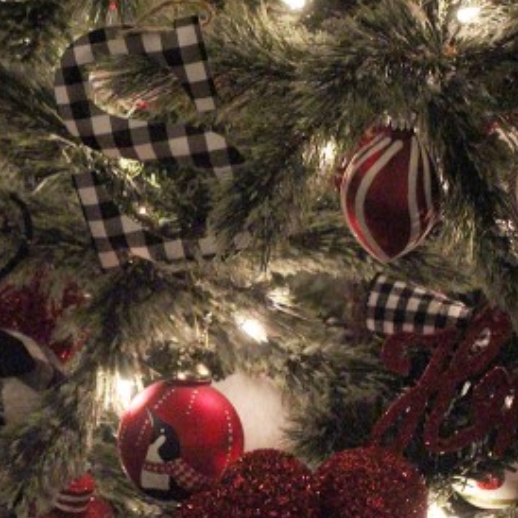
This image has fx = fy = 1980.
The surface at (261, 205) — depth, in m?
1.120 meters.
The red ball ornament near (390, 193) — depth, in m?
1.140 meters.
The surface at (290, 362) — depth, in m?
1.360 meters.
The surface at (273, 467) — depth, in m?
1.205 meters.
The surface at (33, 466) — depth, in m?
1.204 meters.
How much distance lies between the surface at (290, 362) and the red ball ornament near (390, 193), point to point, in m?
0.250 meters.
